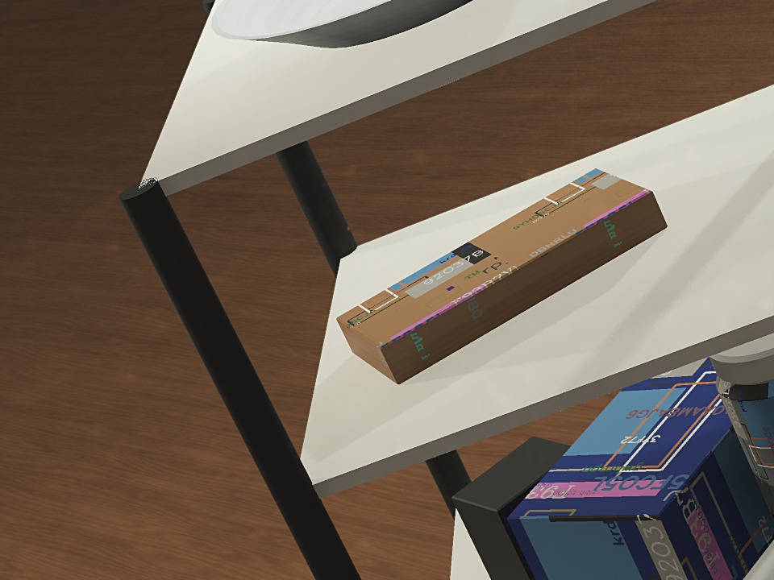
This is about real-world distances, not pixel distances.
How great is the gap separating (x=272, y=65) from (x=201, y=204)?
6.569ft

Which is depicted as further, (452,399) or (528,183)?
(528,183)

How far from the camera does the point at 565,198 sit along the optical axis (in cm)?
122.8

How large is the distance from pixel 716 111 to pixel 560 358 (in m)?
0.239

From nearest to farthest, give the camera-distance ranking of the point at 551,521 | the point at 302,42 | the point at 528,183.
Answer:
1. the point at 302,42
2. the point at 551,521
3. the point at 528,183

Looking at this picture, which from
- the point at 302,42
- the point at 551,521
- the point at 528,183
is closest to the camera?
the point at 302,42

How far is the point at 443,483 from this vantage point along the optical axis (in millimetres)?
1399

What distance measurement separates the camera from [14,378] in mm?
2866

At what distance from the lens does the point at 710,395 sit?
1.237 metres

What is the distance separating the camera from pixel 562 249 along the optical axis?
118.2cm

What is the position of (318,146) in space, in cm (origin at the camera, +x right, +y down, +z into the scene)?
(-8.2, -17.4, 314.5)

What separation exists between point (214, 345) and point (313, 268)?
66.52 inches

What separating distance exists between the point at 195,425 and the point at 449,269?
1.331 m

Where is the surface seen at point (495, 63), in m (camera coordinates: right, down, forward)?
(0.043, -0.090, 1.032)

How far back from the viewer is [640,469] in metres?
1.201

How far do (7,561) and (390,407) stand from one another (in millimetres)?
1328

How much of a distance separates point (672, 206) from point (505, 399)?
16.4 cm

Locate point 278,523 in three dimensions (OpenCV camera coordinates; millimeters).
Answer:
(-93, 201, 2238)

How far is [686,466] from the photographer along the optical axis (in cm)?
118.5

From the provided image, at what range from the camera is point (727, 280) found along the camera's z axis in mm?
1118

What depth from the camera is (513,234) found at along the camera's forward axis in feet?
3.990
